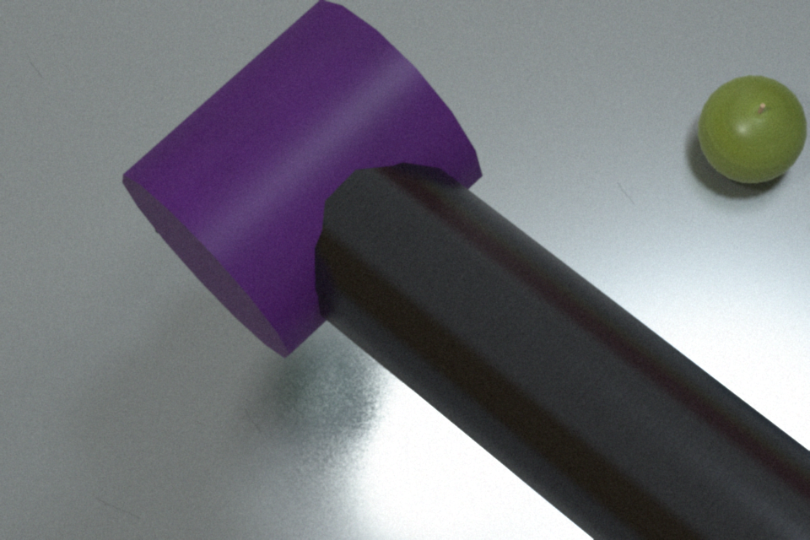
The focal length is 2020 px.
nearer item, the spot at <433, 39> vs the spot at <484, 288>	spot at <484, 288>
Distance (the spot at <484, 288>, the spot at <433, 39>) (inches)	22.4
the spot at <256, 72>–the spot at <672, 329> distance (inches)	20.2
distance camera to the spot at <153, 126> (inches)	46.2
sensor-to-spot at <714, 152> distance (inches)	44.3
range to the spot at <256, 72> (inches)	26.6
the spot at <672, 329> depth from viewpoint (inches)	44.7
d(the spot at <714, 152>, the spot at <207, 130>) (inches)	20.4
